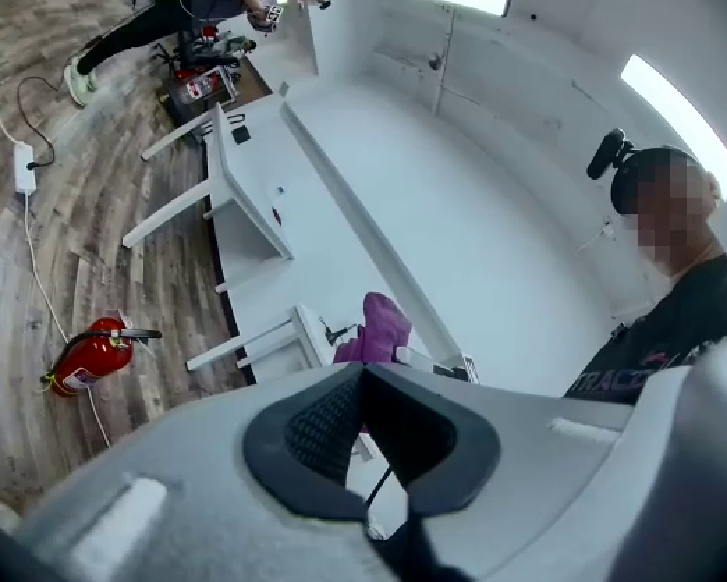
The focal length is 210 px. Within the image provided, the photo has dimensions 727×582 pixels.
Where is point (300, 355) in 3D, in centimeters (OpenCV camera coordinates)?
(-44.7, 46.9, 145.8)

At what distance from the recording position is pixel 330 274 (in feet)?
5.407

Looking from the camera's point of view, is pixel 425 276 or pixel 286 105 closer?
pixel 425 276

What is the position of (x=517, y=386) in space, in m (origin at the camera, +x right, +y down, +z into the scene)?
(1.060, 0.692, 1.246)

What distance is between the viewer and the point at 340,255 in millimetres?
1694

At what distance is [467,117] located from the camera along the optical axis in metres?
1.748

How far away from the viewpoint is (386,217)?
5.367ft

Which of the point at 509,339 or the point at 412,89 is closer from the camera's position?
the point at 509,339

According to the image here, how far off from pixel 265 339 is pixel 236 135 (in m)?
1.565

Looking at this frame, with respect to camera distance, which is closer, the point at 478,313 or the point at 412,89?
the point at 478,313

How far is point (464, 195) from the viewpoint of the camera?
1679 mm

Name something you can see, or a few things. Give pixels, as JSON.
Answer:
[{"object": "extinguisher", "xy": [91, 357]}]

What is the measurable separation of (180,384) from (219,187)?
100.6 centimetres

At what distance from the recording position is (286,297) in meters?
1.605

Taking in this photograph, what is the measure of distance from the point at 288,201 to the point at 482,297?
6.295 feet

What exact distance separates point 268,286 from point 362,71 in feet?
12.356

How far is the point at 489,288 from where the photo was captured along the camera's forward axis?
144.3 cm

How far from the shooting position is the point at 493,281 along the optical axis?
1.455 m
